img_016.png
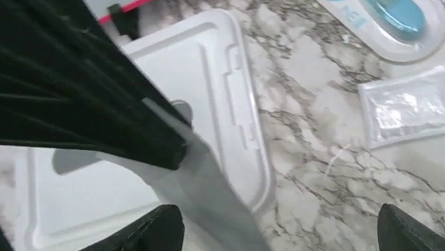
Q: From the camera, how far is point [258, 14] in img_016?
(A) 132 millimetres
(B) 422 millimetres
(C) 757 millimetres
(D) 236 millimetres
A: (B) 422 millimetres
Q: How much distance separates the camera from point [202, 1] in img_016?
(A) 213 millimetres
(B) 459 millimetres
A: (B) 459 millimetres
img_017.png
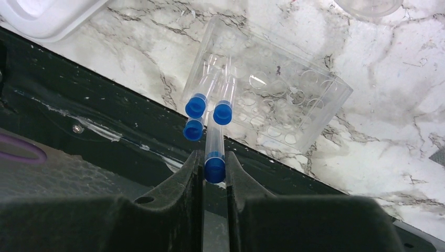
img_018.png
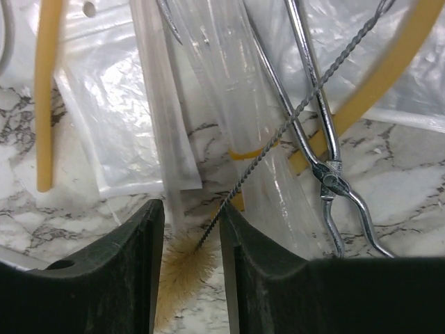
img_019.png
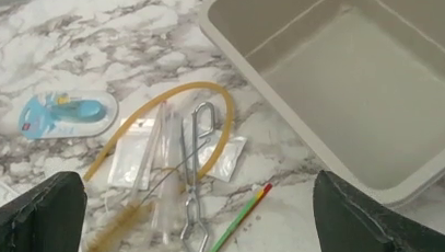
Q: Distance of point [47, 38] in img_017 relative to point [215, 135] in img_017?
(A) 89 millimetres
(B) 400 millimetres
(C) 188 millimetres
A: (C) 188 millimetres
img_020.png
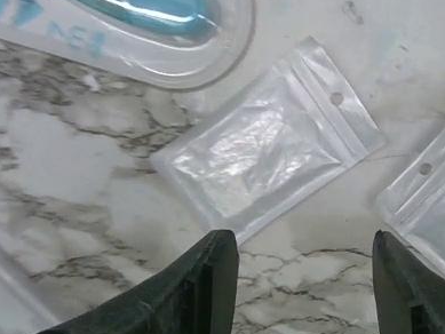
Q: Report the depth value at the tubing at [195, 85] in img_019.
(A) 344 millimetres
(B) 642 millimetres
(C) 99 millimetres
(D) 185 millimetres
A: (B) 642 millimetres
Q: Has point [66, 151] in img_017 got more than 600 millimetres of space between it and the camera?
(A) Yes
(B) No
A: (B) No
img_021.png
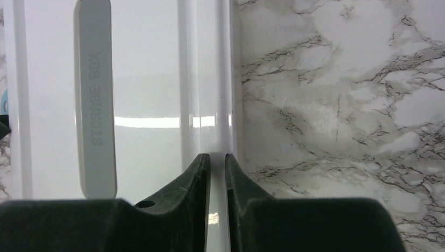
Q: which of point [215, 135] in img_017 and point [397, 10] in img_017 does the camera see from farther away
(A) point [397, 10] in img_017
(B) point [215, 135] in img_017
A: (A) point [397, 10] in img_017
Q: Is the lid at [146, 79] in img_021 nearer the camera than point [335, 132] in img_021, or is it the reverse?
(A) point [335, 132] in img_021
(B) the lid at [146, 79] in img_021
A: (B) the lid at [146, 79] in img_021
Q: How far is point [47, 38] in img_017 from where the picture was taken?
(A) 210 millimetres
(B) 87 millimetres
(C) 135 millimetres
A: (A) 210 millimetres
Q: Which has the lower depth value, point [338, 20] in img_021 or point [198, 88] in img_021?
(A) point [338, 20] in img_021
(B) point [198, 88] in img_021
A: (B) point [198, 88] in img_021
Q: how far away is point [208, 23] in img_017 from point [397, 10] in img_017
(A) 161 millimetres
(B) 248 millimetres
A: (A) 161 millimetres
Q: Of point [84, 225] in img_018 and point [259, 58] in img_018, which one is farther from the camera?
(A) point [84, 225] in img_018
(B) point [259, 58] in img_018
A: (A) point [84, 225] in img_018
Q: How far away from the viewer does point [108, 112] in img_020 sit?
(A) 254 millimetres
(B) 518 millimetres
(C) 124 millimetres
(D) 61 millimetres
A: (A) 254 millimetres
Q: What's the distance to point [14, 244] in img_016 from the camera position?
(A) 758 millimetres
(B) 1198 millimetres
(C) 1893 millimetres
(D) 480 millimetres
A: (D) 480 millimetres
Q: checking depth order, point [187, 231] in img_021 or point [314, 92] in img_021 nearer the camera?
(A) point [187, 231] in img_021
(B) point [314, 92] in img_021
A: (A) point [187, 231] in img_021
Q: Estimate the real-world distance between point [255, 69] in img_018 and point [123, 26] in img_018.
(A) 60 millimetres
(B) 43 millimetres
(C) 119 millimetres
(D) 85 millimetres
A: (A) 60 millimetres
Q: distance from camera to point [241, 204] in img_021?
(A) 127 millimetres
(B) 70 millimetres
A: (B) 70 millimetres
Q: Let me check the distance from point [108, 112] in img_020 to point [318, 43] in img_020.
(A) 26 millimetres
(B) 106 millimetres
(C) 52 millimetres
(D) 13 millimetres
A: (B) 106 millimetres
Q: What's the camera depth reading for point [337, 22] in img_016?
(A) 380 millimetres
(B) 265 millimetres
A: (A) 380 millimetres
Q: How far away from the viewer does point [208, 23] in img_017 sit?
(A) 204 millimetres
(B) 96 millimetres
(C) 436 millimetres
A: (A) 204 millimetres
